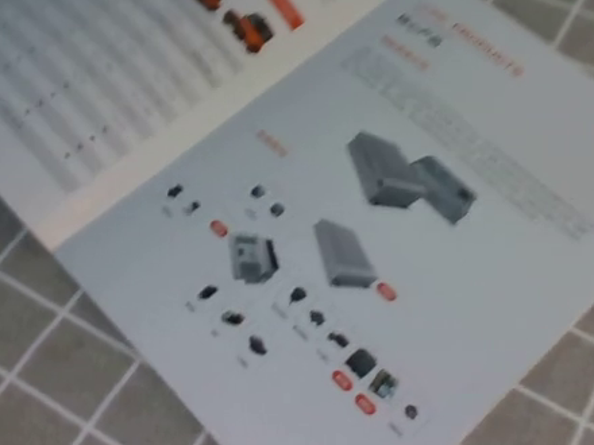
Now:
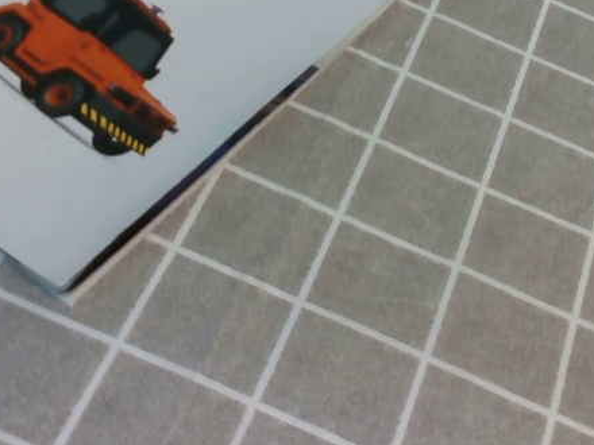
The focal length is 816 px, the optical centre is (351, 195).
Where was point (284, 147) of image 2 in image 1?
[501, 430]
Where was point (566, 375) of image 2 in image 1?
out of view
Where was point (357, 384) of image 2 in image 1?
out of view
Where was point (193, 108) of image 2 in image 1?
[426, 391]
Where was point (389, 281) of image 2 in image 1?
out of view
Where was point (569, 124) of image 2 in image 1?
out of view
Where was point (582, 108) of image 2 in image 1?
out of view
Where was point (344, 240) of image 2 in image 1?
out of view
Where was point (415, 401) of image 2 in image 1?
out of view
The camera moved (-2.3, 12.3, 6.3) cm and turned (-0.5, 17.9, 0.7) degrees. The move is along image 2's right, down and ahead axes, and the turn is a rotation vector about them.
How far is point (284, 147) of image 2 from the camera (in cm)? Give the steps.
In image 1: (501, 430)
Lens distortion: small
Corrected for the turn = (501, 430) rotated by (0.5, -17.9, -0.7) degrees = (247, 420)
Shift in y = 420 − 147 = 273 px
Pixels from centre = 420 − 195 = 225 px
Depth = (focal length × move down − pixels from centre × move ahead) / shift = (816 × 12.3 − 225 × 6.3) / 273 = (10036.8 − 1417.5) / 273 = 8619.3 / 273 = 31.6 cm
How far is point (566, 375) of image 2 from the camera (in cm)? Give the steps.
In image 1: out of view, so can't triangulate
Depth by eye ≈ 29.6 cm
